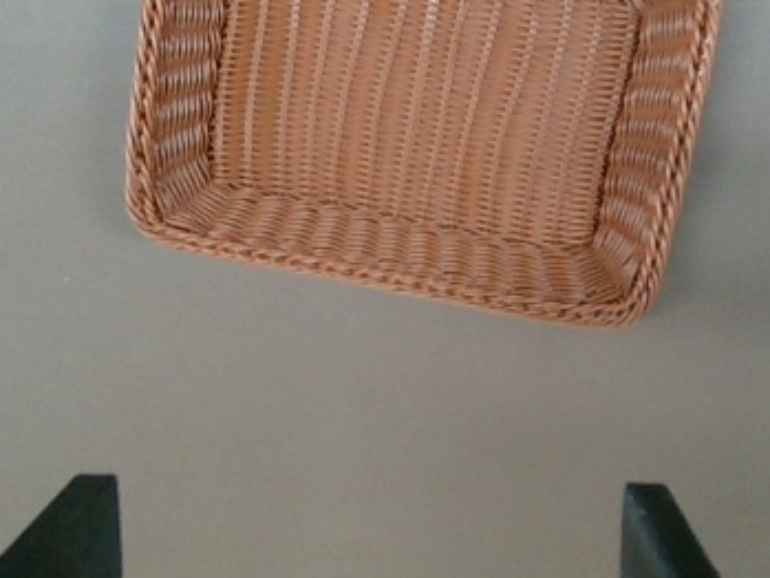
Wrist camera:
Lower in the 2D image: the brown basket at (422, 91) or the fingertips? the fingertips
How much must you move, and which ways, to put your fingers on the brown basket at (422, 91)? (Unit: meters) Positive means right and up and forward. +0.007, +0.103, +0.426
